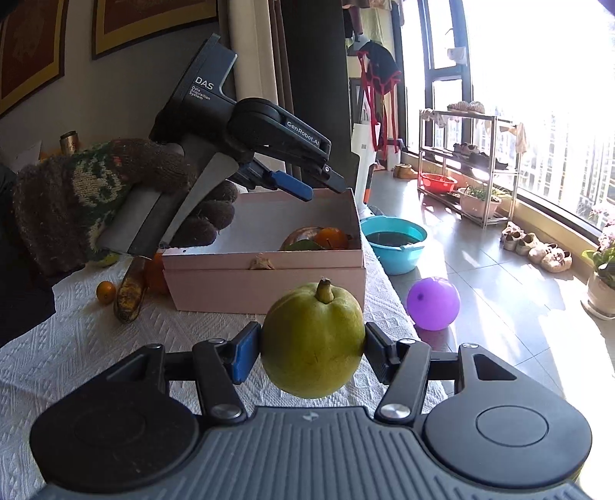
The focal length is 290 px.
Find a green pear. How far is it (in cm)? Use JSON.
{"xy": [313, 331], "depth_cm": 10.5}
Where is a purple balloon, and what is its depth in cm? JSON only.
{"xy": [432, 303], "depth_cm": 88.6}
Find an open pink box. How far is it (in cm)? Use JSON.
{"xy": [268, 285], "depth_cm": 26.0}
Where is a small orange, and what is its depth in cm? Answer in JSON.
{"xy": [105, 291], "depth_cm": 29.6}
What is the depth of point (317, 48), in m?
0.805
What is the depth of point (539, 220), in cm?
142.7
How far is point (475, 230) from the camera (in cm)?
167.1
